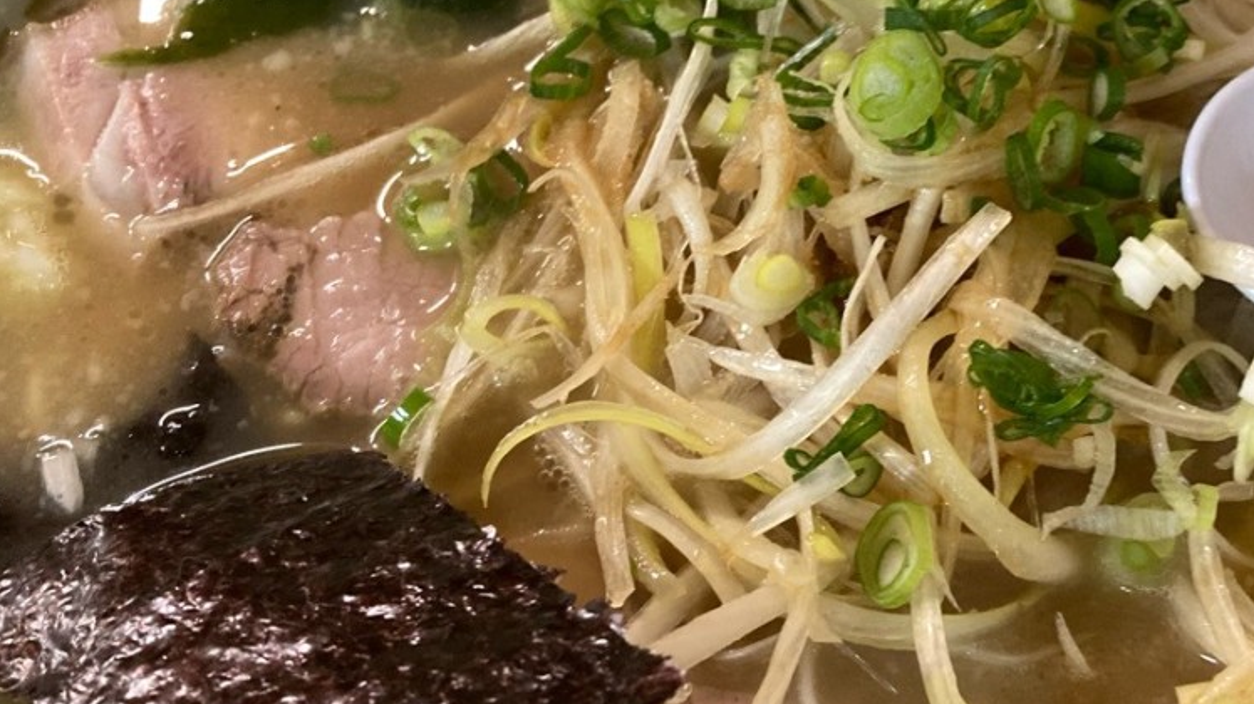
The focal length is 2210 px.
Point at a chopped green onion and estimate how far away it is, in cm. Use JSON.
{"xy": [1033, 394], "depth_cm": 25.8}
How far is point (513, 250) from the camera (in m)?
0.293
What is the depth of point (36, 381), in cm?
29.1
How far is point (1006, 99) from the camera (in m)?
0.273
